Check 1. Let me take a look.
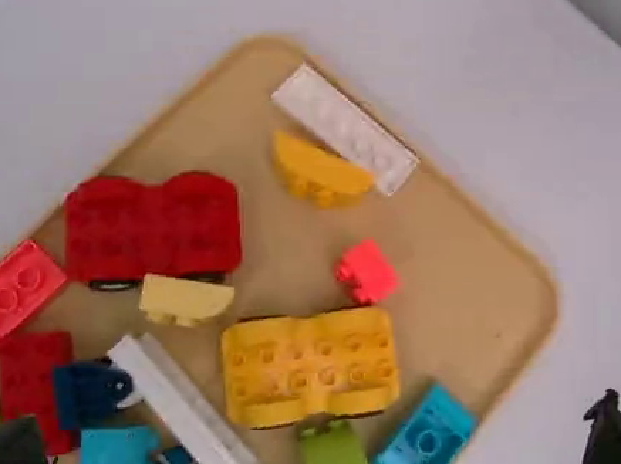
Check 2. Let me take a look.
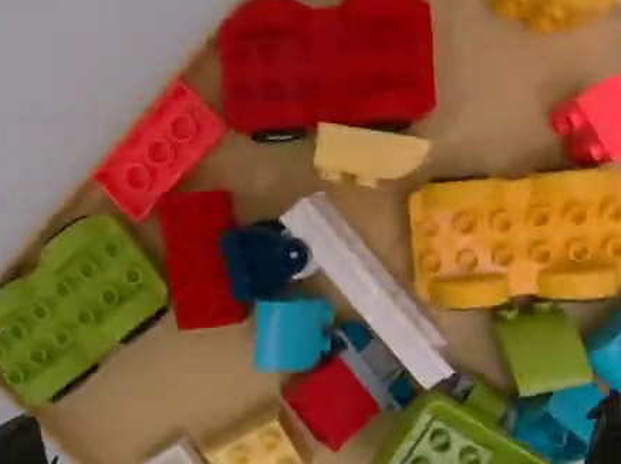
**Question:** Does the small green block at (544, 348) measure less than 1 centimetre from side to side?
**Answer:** no

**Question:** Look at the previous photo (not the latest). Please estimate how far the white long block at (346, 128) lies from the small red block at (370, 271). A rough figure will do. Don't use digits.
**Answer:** ten centimetres

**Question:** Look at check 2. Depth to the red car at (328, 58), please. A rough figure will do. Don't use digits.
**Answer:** twenty-four centimetres

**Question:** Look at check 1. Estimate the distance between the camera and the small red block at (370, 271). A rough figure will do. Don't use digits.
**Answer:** thirty-one centimetres

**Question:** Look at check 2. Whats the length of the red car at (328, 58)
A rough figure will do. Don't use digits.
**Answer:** nine centimetres

